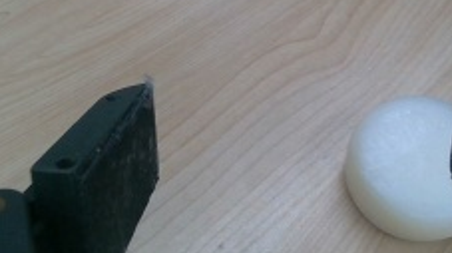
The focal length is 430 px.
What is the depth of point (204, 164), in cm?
23.1
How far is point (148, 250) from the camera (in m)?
0.209
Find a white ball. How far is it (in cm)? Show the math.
Position in the image: (409, 200)
Endpoints: (390, 101), (421, 239)
Size in the image = √((421 − 390)² + (239 − 101)²) = 141 px
Real size ≈ 6.3 cm
Depth = focal length × real size ÷ size in the image = 430 × 6.3 ÷ 141 = 19.2 cm
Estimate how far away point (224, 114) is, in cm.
24.7
